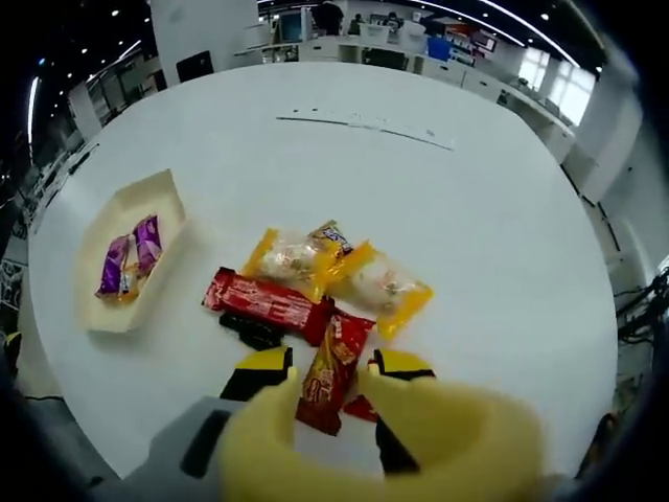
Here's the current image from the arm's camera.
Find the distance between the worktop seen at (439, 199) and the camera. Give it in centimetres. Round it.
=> 22 cm
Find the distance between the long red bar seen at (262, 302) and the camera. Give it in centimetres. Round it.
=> 14 cm
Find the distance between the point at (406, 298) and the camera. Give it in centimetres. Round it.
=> 14 cm
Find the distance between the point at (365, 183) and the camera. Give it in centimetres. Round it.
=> 23 cm
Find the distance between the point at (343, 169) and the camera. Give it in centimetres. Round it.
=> 24 cm
